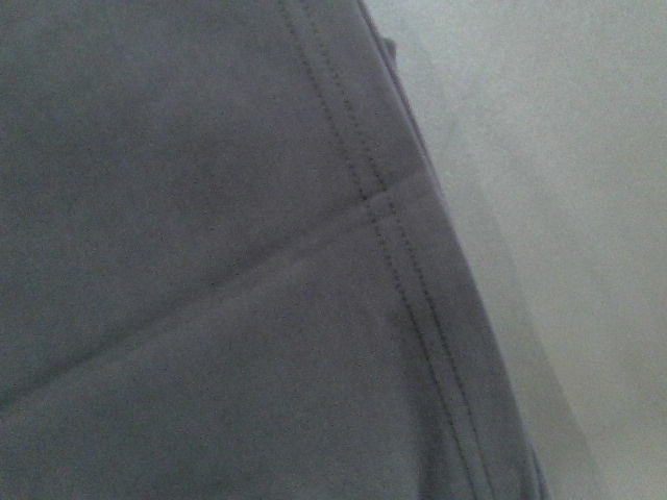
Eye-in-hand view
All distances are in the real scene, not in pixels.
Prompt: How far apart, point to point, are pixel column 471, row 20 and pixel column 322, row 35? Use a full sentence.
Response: As the crow flies, pixel column 471, row 20 to pixel column 322, row 35 is 4.7 cm.

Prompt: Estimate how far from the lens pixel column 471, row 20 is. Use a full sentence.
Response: Looking through the camera, pixel column 471, row 20 is about 15.0 cm away.

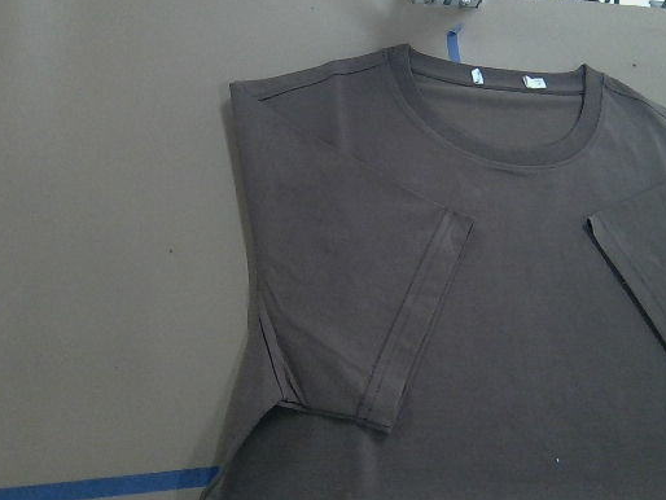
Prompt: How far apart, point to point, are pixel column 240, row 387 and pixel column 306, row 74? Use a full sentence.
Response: As the crow flies, pixel column 240, row 387 to pixel column 306, row 74 is 25.0 cm.

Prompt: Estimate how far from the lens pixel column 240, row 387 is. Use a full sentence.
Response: Looking through the camera, pixel column 240, row 387 is about 37.0 cm away.

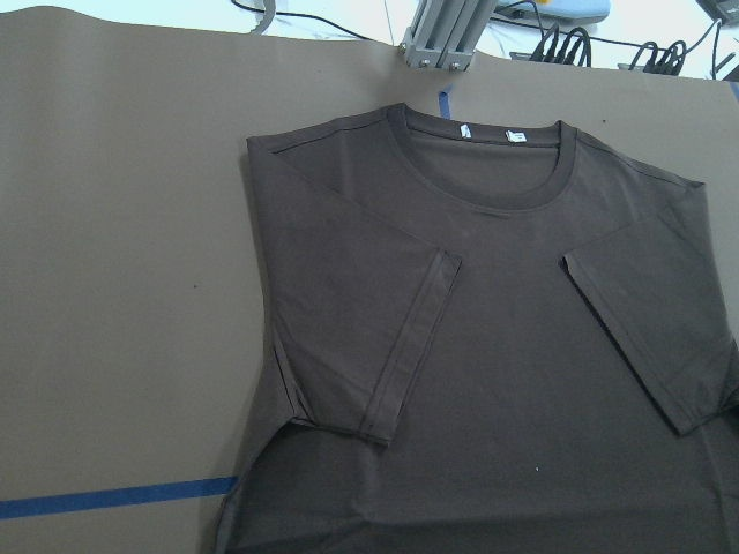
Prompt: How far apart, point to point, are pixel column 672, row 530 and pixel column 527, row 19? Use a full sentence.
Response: As the crow flies, pixel column 672, row 530 to pixel column 527, row 19 is 66.6 cm.

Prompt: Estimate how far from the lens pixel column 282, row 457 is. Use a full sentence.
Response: Looking through the camera, pixel column 282, row 457 is about 35.8 cm away.

